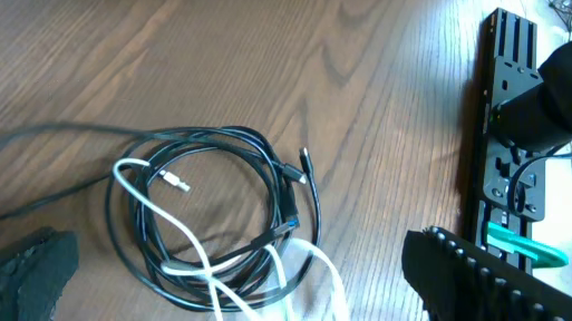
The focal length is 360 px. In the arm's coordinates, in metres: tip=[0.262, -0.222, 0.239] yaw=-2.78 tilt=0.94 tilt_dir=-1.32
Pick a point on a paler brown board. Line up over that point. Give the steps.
Paler brown board: pixel (287, 27)
Where the gripper would land: (198, 289)
Offset right in the image ≈ 0.091 m
Offset up in the image ≈ 0.301 m
Image right, in the arm's axes = (cos(yaw), sin(yaw)) = (cos(-2.78), sin(-2.78)) = (-0.935, -0.354)
Image up, in the arm's axes = (-sin(yaw), cos(yaw)) = (0.354, -0.935)
Move = offset right × image right + offset up × image up = 0.091 × (-0.935, -0.354) + 0.301 × (0.354, -0.935) = (0.021, -0.314) m
Target = tip + move = (0.262, -0.222) + (0.021, -0.314) = (0.283, -0.536) m
Length of the move = √(0.021² + (-0.314)²) = 0.315 m
Lined up before moving (within 0.02 m)? 0.315 ≥ 0.02, so no
